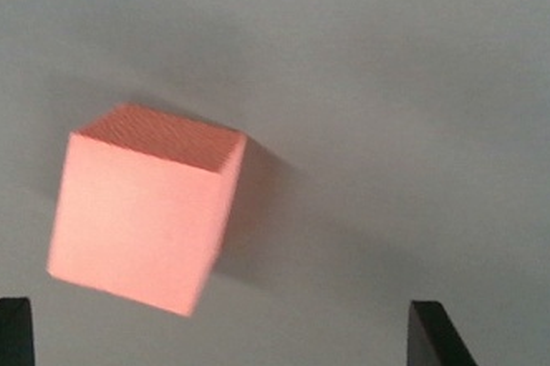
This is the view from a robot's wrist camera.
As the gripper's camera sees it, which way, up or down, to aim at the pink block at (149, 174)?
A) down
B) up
B
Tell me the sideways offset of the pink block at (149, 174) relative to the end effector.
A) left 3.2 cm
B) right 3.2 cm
A
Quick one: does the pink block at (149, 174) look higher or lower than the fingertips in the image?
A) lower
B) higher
B
